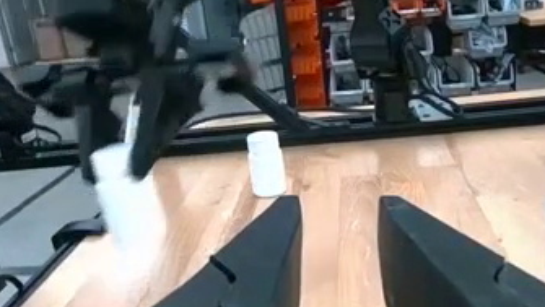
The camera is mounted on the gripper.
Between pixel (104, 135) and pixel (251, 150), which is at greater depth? pixel (251, 150)
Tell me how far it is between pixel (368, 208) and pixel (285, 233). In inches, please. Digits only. 18.8
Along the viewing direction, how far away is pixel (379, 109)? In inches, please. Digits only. 29.8
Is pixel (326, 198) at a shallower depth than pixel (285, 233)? No.
